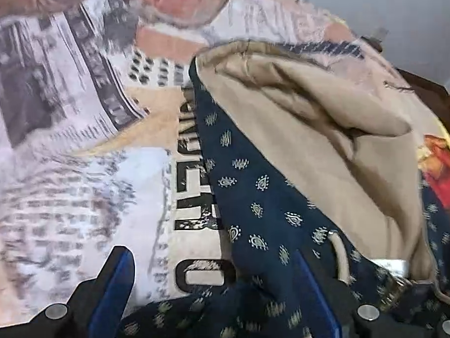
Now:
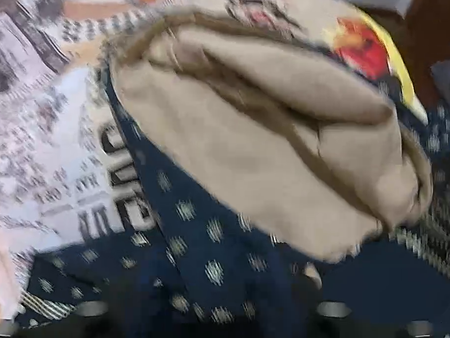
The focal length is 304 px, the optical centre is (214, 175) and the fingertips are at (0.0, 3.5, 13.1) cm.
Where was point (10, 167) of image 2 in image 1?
[47, 258]
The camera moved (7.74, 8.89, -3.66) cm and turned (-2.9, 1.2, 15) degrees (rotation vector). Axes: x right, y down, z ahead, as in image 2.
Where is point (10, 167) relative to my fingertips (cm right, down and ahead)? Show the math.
Same point in image 1: (47, 258)
Lens distortion: too large to triangulate
Depth ≈ 22.9 cm
Right of the camera ≈ -18.4 cm
Down from the camera ≈ -0.7 cm
Offset = (right, down, depth) − fingertips = (-18.4, -0.7, 22.9) − (0.0, 3.5, 13.1) = (-18.4, -4.2, 9.8) cm
Between the fingers? no
